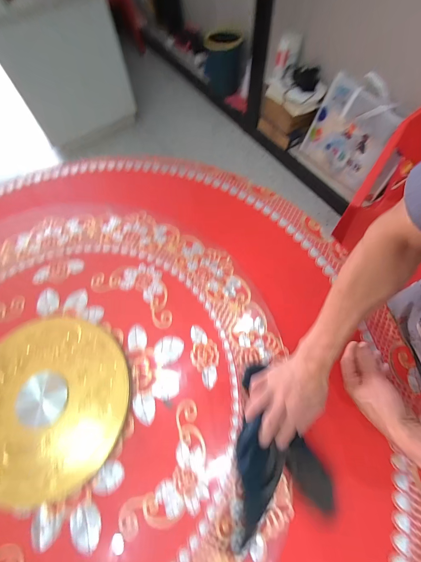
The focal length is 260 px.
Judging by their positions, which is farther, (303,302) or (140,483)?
(303,302)

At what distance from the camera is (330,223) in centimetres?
156.8

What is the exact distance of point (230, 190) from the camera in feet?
2.50

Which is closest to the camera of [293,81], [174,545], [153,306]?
[174,545]

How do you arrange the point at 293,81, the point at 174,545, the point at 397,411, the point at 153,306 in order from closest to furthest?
the point at 397,411 < the point at 174,545 < the point at 153,306 < the point at 293,81

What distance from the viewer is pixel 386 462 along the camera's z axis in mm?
465

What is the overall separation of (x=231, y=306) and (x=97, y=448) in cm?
38.2

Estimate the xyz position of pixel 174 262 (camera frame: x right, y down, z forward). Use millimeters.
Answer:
(-90, -45, 649)

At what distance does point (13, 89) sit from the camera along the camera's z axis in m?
1.50

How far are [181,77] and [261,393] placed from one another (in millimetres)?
2057

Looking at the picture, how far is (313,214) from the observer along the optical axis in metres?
1.60

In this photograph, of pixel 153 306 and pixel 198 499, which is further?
pixel 153 306

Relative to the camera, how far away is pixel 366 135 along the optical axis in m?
1.30

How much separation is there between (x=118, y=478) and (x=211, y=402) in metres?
0.21

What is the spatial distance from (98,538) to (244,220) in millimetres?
728

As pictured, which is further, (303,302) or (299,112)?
(299,112)

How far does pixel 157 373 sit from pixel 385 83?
145.5 centimetres

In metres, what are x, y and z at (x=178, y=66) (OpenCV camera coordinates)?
(-0.217, -1.447, 1.799)

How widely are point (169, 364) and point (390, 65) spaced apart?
4.647ft

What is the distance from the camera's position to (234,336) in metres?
0.56

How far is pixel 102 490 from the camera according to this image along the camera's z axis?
45.3cm

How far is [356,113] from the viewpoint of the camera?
1.28 m

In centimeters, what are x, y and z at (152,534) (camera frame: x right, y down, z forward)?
(-9.7, 42.5, 42.7)
